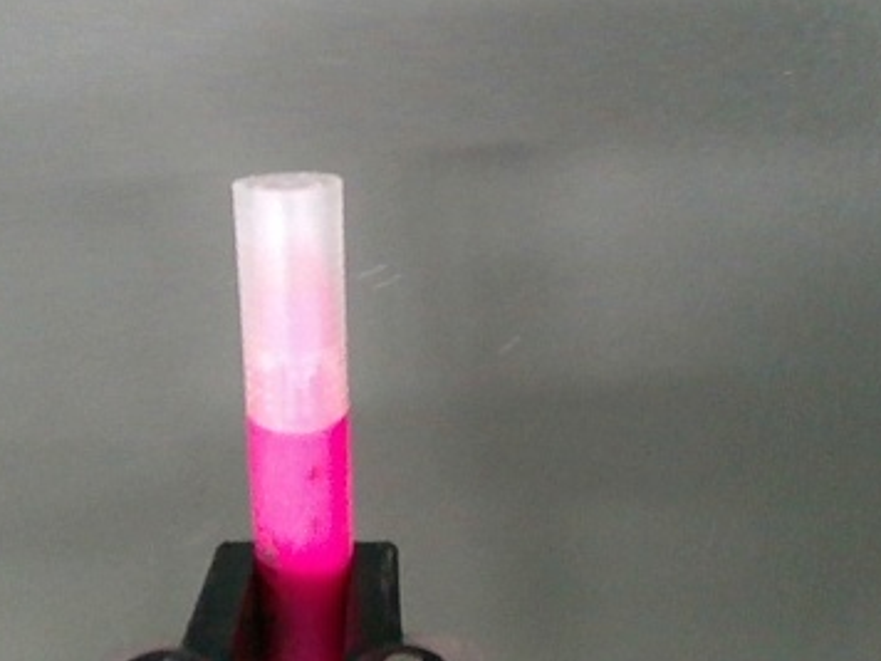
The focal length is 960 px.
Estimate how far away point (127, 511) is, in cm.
24.1
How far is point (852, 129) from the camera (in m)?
0.20
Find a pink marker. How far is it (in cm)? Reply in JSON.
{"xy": [293, 211], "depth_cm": 13.6}
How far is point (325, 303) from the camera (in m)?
0.14
